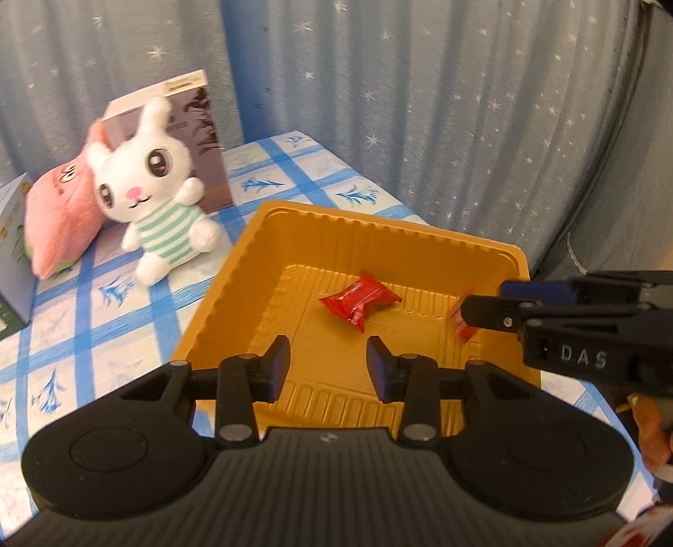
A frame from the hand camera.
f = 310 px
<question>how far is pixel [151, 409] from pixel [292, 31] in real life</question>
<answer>0.616 metres</answer>
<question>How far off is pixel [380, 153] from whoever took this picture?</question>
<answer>0.683 metres</answer>
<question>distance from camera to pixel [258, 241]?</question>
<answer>0.296 metres</answer>
